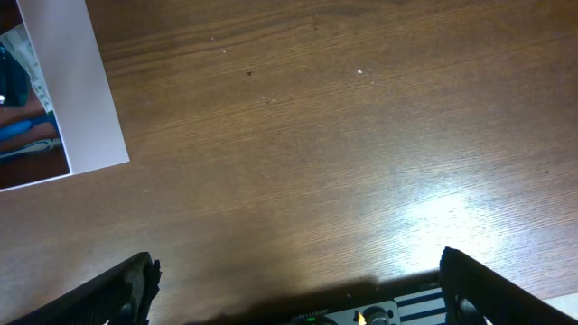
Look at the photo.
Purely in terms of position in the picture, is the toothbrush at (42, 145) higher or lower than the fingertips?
Higher.
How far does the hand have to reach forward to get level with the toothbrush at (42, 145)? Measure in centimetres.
24.1 cm.
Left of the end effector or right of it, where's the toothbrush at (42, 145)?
Left.
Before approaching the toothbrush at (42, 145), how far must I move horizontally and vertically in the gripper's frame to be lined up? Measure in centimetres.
28.5 cm left, 5.2 cm down.
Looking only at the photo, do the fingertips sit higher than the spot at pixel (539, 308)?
Yes.
